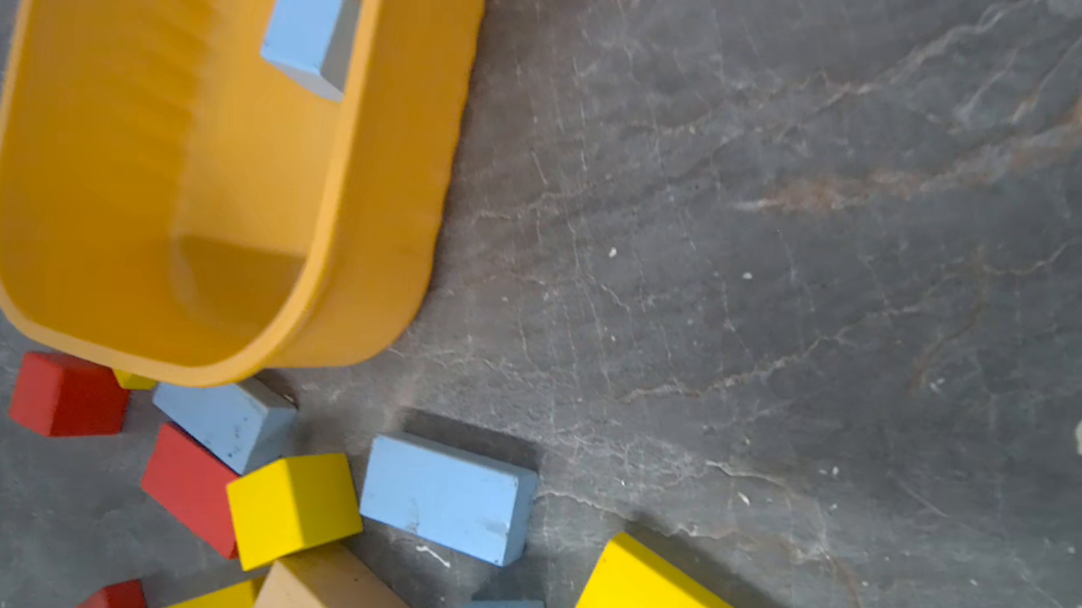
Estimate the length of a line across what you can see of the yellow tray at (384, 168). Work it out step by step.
True span ≈ 16.6 cm
Edges: (7, 62), (455, 149)
Span in pixels = √((455 - 7)² + (149 - 62)²) = 456 px
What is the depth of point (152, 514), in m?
0.26
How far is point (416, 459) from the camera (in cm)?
19.8
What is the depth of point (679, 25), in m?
0.20
